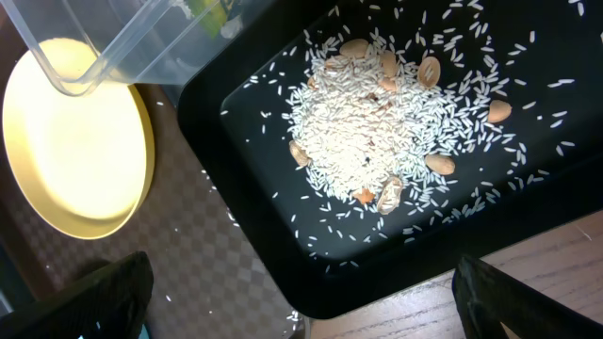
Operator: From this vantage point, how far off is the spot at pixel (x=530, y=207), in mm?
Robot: Around 176 millimeters
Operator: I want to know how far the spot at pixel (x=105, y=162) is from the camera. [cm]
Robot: Around 29.6 centimeters
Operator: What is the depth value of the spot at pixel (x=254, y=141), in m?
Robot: Around 0.242 meters
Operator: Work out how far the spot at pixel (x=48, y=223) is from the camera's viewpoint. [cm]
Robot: Around 34.2 centimeters
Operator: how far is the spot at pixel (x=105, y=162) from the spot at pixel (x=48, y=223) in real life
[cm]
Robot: Around 12.7 centimeters
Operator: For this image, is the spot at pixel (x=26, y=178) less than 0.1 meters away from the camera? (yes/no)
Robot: No
